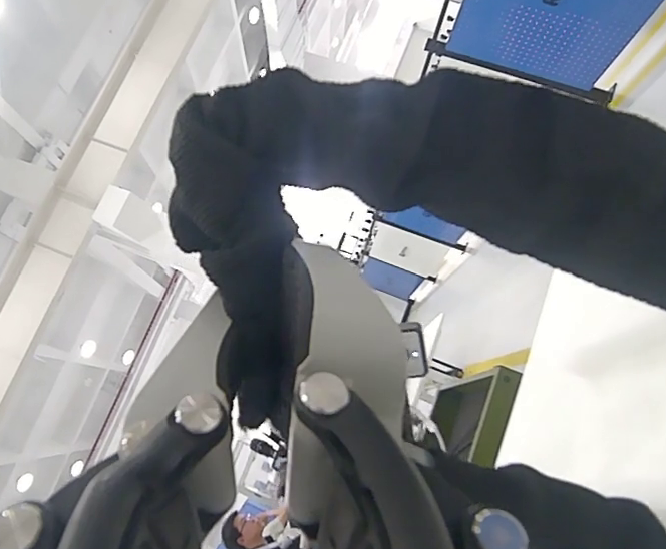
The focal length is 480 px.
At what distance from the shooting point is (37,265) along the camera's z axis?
4629 millimetres

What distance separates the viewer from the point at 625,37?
261.0 cm

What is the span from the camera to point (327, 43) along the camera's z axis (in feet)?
26.30

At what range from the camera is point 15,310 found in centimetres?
449.4

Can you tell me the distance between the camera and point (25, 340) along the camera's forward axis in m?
4.43

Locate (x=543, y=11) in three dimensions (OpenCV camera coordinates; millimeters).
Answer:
(1080, -1352, 2622)

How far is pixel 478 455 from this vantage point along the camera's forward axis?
0.75m

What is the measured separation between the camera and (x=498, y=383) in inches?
30.91

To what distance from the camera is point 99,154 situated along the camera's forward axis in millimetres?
5025

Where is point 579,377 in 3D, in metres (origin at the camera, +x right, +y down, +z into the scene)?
(0.241, 0.102, 0.501)

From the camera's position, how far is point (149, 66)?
5.39m

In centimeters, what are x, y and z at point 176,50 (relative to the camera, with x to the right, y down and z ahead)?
(-181.5, -263.4, 546.7)
